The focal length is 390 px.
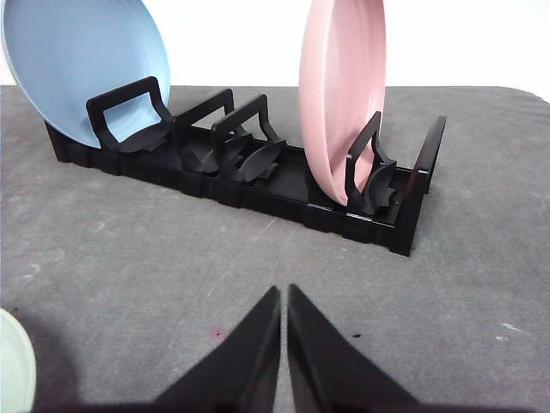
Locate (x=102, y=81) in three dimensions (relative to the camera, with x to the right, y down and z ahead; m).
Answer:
(-0.207, -0.143, 0.450)

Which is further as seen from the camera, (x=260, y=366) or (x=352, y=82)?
(x=352, y=82)

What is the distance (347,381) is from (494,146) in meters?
0.51

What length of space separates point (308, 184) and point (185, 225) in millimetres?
118

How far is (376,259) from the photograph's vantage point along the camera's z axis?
0.32 meters

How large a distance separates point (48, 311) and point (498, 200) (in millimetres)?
403

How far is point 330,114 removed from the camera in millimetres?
344

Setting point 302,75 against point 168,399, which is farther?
point 302,75

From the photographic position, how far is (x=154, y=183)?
41.2cm

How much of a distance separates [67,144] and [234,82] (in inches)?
13.51

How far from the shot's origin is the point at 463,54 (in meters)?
0.67

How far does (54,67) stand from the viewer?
39.8 cm

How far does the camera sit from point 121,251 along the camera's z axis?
0.32 m

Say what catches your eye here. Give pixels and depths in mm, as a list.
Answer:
- pink plate (344, 95): 373 mm
- black dish rack (258, 169): 403 mm

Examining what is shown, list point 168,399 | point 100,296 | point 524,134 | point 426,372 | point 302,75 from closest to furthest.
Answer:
point 168,399, point 426,372, point 302,75, point 100,296, point 524,134

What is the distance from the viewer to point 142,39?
1.594ft

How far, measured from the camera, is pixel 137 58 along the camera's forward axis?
19.11 inches

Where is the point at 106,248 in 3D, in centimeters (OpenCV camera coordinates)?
(-14.6, 3.6, 32.4)
